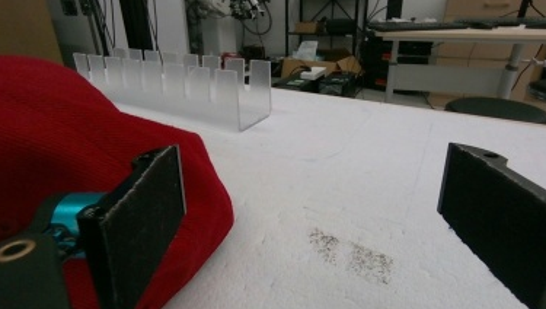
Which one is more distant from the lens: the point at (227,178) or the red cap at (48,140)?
The point at (227,178).
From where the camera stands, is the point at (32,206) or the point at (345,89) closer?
The point at (32,206).
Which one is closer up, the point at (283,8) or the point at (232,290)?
The point at (232,290).
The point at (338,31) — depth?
2992 mm.
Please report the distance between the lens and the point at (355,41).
2927 mm.
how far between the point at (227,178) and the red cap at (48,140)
162 mm.
